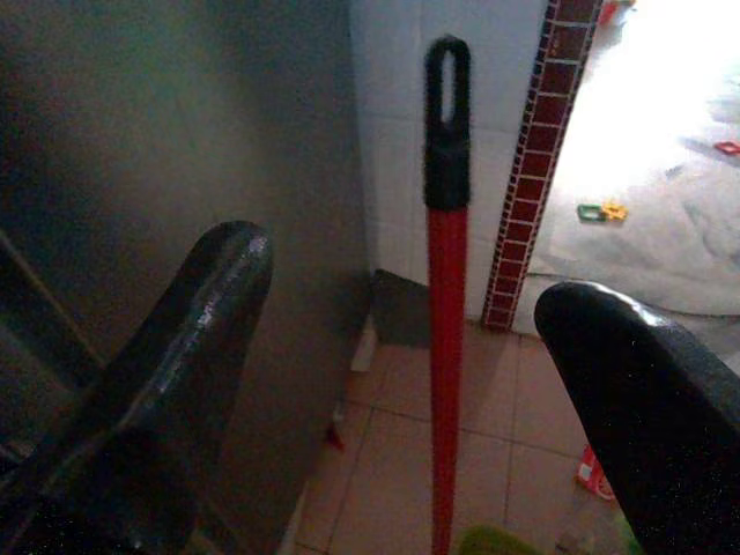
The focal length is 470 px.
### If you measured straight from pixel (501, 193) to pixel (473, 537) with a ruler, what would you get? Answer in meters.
0.592m

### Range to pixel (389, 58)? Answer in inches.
30.9in

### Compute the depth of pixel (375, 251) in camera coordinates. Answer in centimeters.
107.3cm

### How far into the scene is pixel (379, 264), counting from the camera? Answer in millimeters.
1094mm

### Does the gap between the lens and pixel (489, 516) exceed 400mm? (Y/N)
Y

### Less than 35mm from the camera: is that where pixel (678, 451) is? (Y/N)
N

